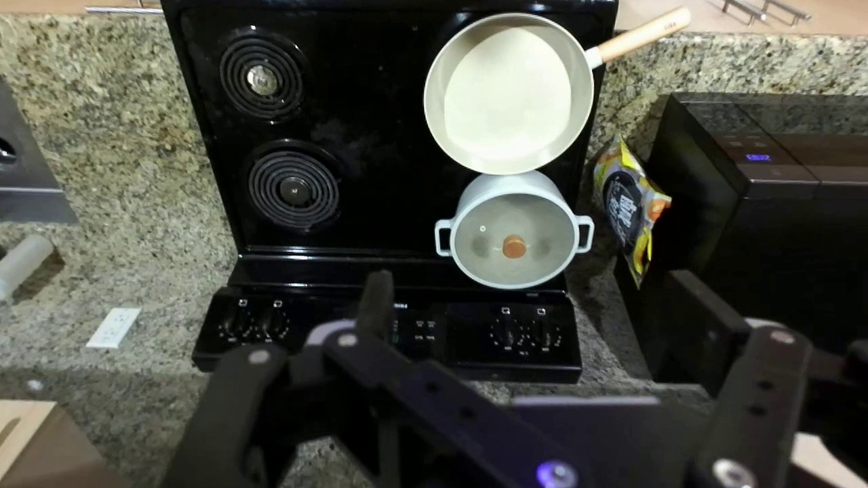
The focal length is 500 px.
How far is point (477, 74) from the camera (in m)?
0.87
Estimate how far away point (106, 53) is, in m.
0.92
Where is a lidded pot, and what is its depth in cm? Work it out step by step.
Pixel: (482, 210)
Edges: (463, 192), (562, 270)
Apparent size = sqrt((562 - 463)^2 + (270 - 192)^2) = 126 px
Actual size ≈ 25.6 cm
Distance from the camera = focal length * actual size / apparent size = 500 * 25.6 / 126 = 101.6 cm
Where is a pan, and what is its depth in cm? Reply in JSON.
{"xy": [508, 95], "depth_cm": 88.9}
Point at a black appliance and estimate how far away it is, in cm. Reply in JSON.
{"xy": [780, 237], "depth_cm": 74.4}
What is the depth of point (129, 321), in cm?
110.5
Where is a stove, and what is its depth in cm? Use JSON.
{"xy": [366, 88], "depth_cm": 90.0}
